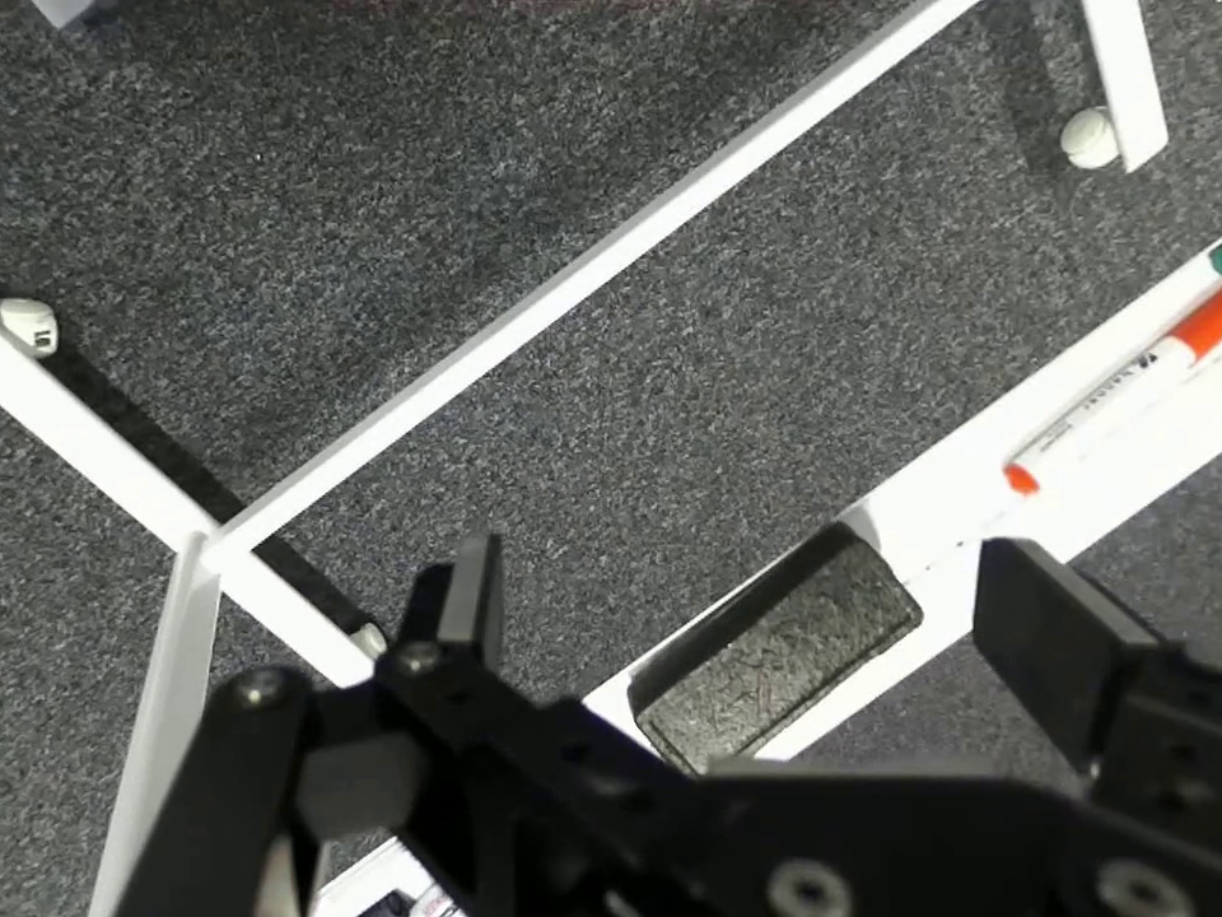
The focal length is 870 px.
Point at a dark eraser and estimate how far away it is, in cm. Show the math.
Location: (779, 657)
Opposite edges: (728, 596), (813, 704)
Span in the image = √((813 − 728)² + (704 − 596)²) = 137 px
True span ≈ 5.8 cm
Distance from the camera = focal length × true span / span in the image = 870 × 5.8 / 137 = 36.8 cm
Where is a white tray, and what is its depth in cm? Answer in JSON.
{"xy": [941, 527], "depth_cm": 41.2}
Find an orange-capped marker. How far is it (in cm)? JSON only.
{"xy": [1136, 389], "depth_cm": 39.5}
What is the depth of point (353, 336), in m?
1.093
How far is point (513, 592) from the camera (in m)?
1.322
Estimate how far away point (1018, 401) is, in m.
0.391
